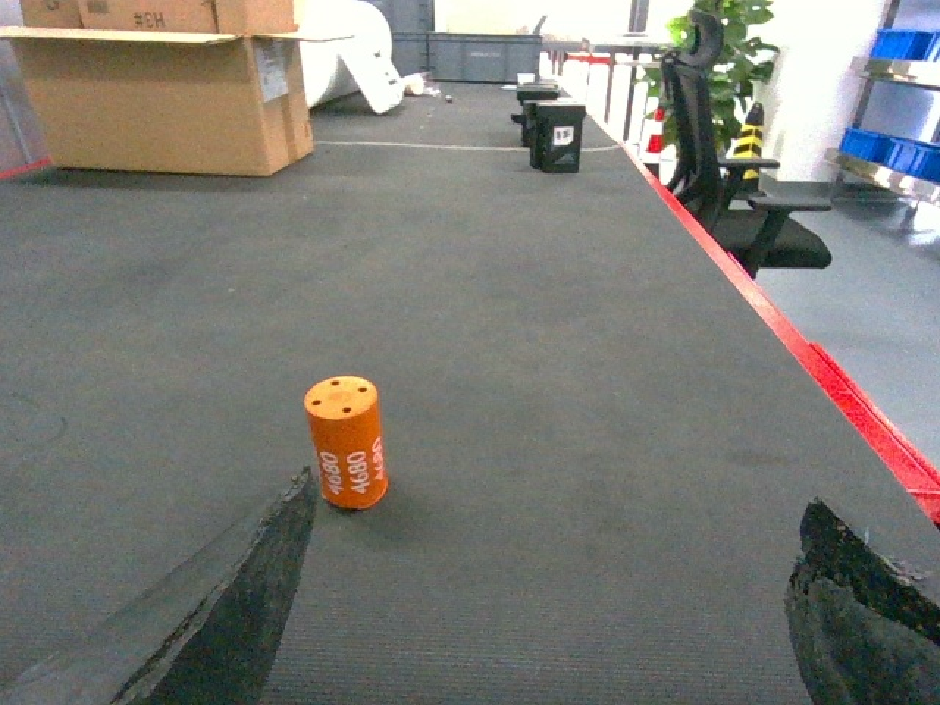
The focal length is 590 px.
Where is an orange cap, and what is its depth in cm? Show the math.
Location: (341, 404)
Opposite edges: (339, 376), (352, 509)
Size in pixels = √((352 − 339)² + (509 − 376)²) = 134 px
Actual size ≈ 8.8 cm
Distance = focal length × actual size / size in pixels = 590 × 8.8 / 134 = 38.7 cm
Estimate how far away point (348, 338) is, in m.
0.599
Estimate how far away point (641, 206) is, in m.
1.040
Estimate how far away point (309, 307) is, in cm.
66.1
